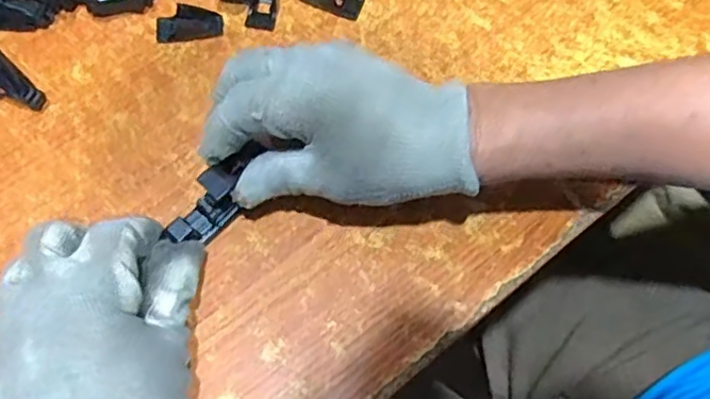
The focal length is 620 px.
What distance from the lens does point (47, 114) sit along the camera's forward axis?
368mm

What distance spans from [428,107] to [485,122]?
29 mm

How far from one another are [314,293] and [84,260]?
0.378 feet

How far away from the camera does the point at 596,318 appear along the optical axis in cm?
47.1

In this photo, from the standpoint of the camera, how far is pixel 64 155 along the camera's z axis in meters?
0.359

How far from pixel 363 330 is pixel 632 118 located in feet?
0.544

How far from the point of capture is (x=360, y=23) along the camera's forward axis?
1.312 feet

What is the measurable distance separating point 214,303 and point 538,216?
0.602 ft

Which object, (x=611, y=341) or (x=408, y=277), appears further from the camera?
(x=611, y=341)

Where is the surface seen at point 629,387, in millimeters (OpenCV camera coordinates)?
(184, 126, 417)

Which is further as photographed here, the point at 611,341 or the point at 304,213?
the point at 611,341

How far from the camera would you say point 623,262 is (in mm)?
554

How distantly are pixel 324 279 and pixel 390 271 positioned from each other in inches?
1.41

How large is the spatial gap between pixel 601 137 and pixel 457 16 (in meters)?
0.153

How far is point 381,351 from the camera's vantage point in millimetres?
318

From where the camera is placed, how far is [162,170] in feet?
1.165

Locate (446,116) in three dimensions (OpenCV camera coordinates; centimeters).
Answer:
(4.2, -3.8, 28.7)

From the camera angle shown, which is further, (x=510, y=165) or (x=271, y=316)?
(x=271, y=316)

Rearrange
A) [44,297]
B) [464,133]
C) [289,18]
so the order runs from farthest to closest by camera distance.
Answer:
[289,18], [464,133], [44,297]

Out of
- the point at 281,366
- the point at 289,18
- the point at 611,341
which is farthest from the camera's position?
the point at 611,341

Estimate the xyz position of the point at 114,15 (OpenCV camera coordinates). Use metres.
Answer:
(-0.154, -0.118, 0.397)

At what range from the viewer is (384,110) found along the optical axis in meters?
0.281

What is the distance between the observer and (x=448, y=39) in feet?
1.304
